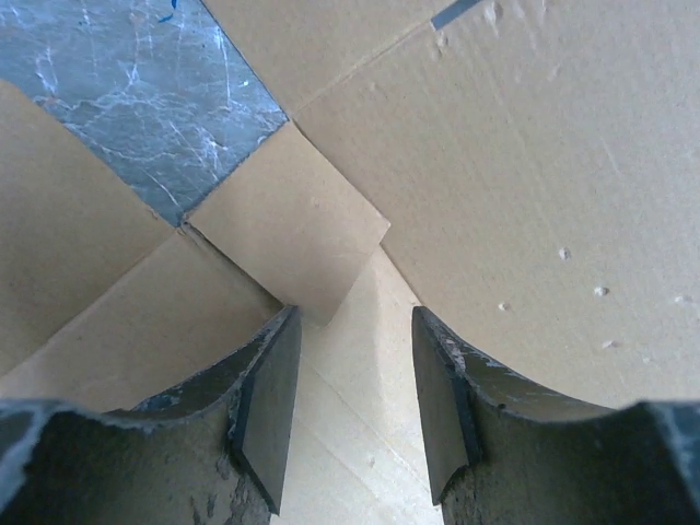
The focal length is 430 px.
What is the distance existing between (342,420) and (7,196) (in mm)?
127

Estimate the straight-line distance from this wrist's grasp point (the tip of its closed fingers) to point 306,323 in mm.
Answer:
20

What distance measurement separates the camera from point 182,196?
132mm

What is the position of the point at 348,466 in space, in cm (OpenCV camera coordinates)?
(-0.3, 7.9, 16.4)

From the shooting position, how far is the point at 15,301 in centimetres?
10.4

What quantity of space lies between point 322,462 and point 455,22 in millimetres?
156

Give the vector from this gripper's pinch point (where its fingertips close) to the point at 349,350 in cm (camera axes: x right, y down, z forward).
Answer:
(0.0, 1.6, 2.0)

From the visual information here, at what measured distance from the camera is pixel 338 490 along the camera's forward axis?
161 mm

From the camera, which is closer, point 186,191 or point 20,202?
point 20,202

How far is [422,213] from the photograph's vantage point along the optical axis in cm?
17.2

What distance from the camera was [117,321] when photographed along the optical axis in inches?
4.70

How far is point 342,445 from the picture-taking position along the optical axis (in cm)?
16.4

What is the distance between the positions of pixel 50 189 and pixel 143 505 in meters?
0.095

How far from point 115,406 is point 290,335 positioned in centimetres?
5.1

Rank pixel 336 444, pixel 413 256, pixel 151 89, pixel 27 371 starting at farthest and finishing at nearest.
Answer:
pixel 413 256
pixel 336 444
pixel 151 89
pixel 27 371

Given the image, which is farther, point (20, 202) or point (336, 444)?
point (336, 444)

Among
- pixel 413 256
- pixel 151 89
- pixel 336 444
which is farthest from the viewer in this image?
pixel 413 256

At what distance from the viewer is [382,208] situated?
0.581 ft

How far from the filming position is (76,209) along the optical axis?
11.4 cm

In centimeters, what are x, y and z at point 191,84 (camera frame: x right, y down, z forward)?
(-5.3, -5.7, 13.7)

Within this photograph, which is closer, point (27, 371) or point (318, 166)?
point (27, 371)

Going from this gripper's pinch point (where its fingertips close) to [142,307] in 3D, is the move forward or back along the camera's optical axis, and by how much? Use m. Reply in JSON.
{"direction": "back", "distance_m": 0.025}

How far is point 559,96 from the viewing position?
133 millimetres

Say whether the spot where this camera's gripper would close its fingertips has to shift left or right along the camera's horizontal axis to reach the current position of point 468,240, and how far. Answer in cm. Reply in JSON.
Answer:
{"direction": "right", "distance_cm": 4.8}

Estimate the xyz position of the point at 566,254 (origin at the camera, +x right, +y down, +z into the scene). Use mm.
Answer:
(81, -3, 165)
